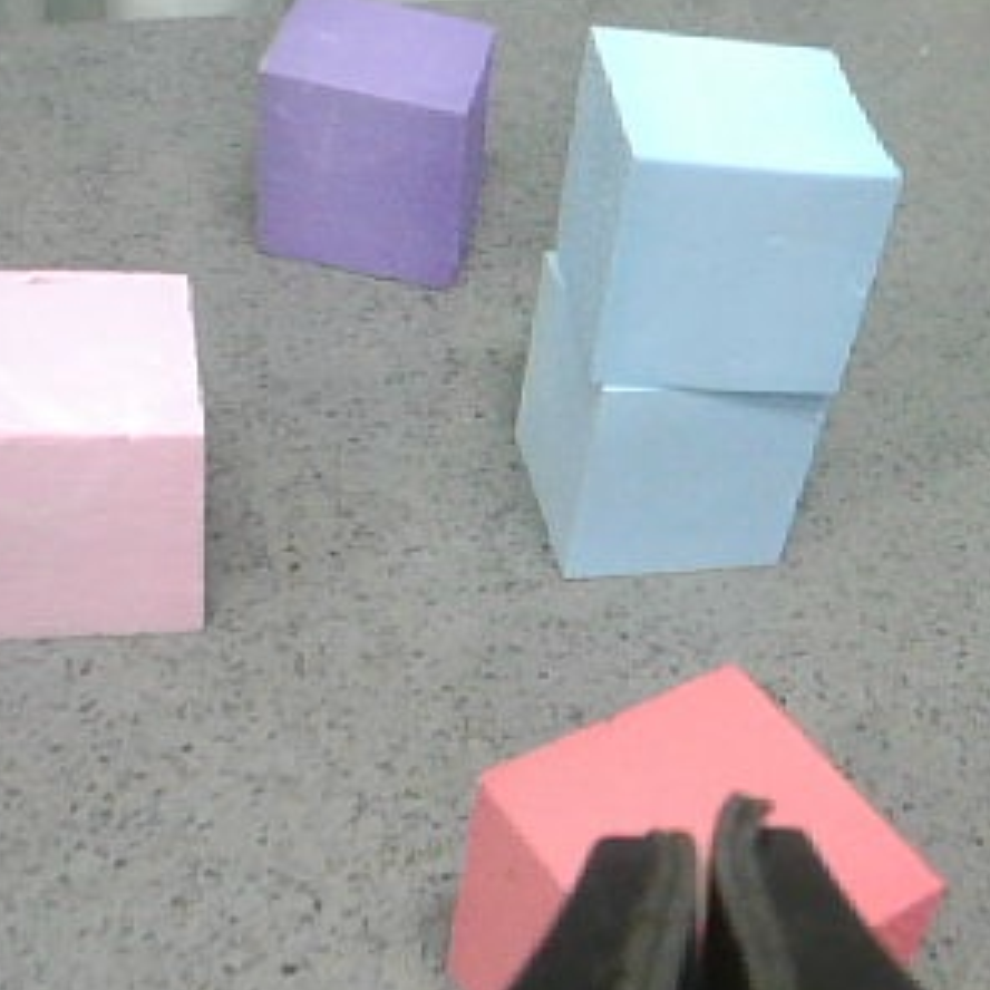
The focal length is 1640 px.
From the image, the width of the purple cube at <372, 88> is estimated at 6.3cm.
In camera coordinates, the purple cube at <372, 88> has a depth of 46.8cm.
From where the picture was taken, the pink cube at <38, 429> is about 33.4cm away.
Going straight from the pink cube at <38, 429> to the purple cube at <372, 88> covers 17.6cm.
